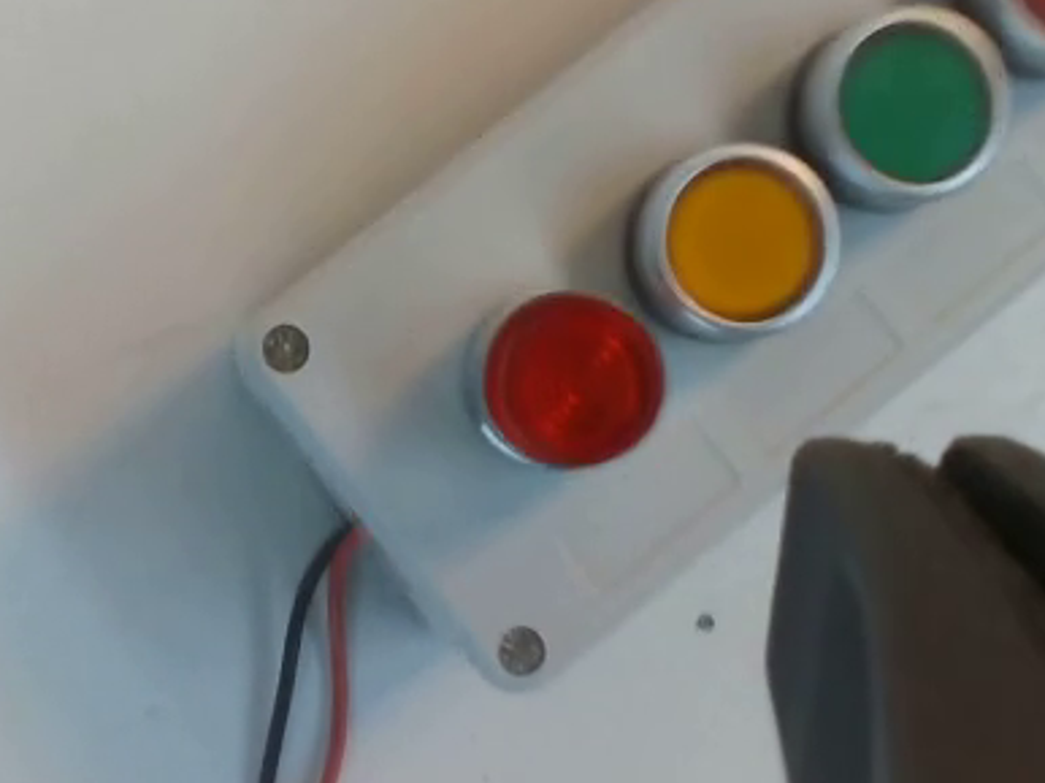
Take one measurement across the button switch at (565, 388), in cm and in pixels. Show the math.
Physical size: about 2.6 cm
Edge pixels: (565, 291), (565, 470)
Size in the image = 470 - 291 = 179 px
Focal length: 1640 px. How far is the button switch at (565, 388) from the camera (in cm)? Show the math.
Depth = focal length * physical size / size in the image = 1640 * 2.6 / 179 = 23.8 cm
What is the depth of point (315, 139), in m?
0.337
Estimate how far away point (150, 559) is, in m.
0.329
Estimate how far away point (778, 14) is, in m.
0.270
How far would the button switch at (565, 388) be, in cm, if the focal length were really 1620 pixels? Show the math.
Depth = focal length * physical size / size in the image = 1620 * 2.6 / 179 = 23.5 cm
